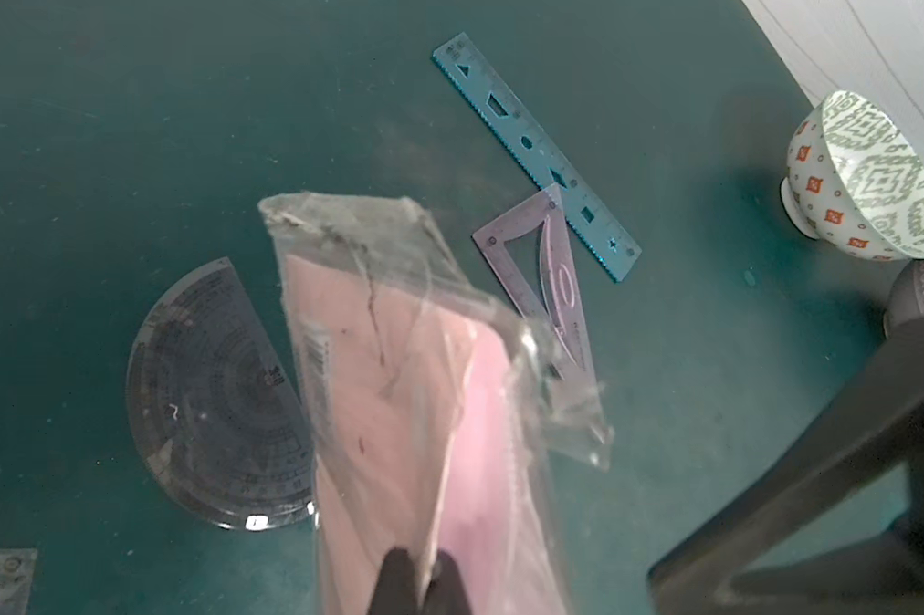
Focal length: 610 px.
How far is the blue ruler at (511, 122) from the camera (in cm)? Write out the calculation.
Physical size ≈ 15.7 cm
Endpoints: (446, 43), (630, 267)
Size in pixels = √((630 - 446)² + (267 - 43)²) = 290 px
Depth = focal length · physical size / size in pixels = 610 · 15.7 / 290 = 33.0 cm
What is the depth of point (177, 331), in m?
0.227
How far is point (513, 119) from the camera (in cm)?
34.7
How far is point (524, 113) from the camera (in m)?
0.353
